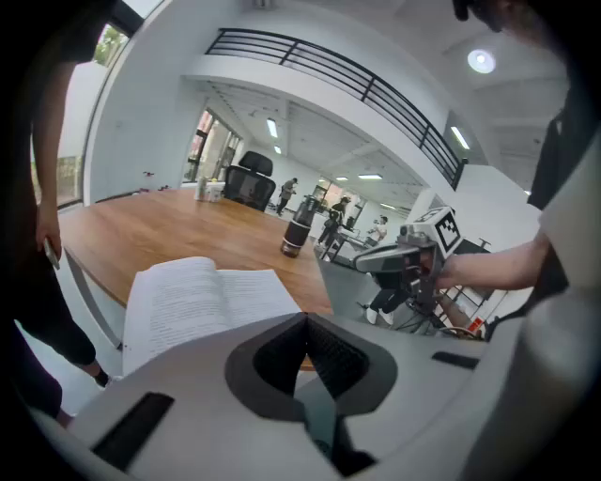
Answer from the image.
- dist the point at (210, 136) to the open book at (203, 295), in meters? Leave out the unit.
= 5.50
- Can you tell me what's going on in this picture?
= A gripper's jaws point toward a wooden table holding an open book and a dark bottle, while a person at the right holds another gripper-like device and others stand around a bright white room.
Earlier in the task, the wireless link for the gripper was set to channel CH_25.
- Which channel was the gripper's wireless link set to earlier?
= Channel CH_25
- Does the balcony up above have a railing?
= Yes, a dark railing runs along the balcony.
- How much more distant from the viewpoint is the point at (334, 167) than the open book at (203, 295), in meters? Leave out the unit.
= 4.34
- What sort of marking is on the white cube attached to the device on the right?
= It has a black-and-white square marker pattern, like a blocky code.
